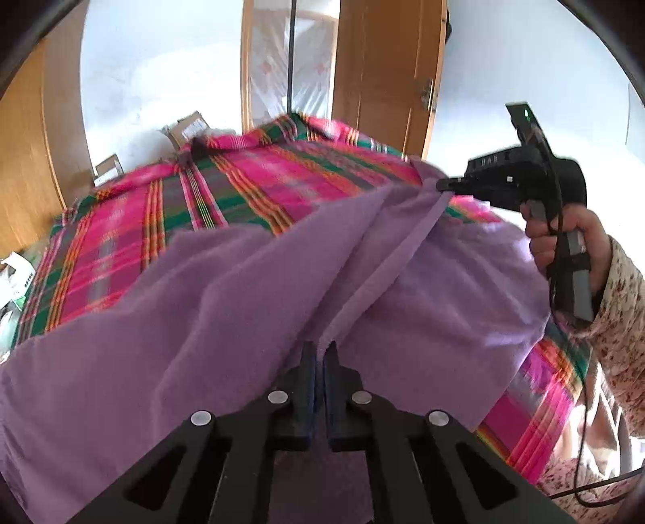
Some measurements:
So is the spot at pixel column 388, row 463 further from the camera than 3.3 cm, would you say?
yes
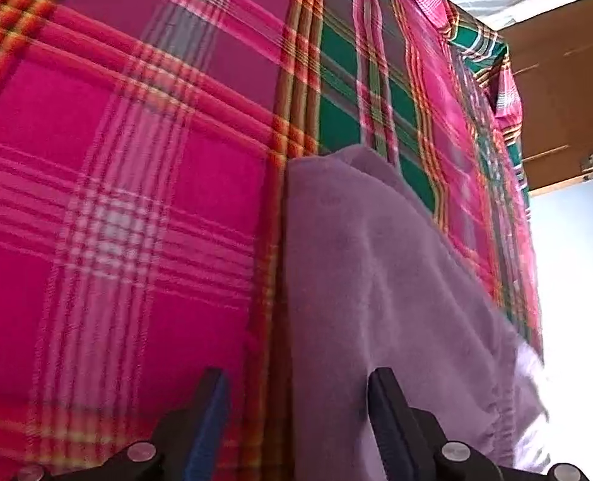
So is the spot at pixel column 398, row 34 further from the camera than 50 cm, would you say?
no
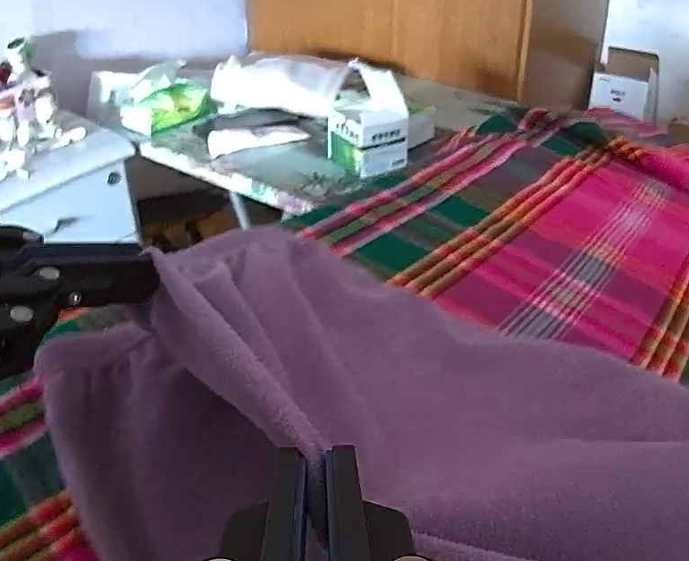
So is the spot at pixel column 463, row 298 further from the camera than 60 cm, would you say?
no
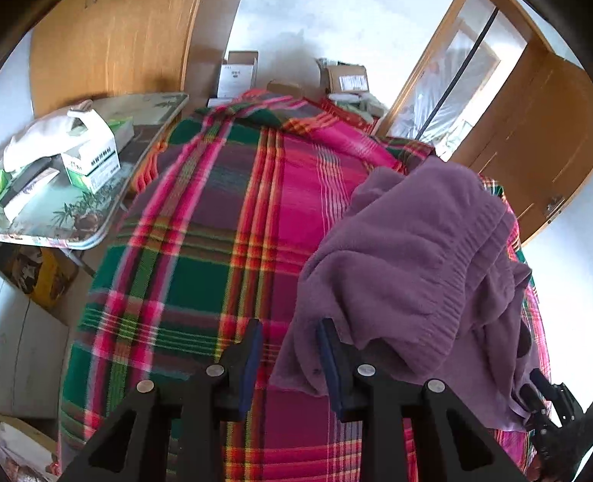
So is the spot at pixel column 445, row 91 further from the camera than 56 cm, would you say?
yes
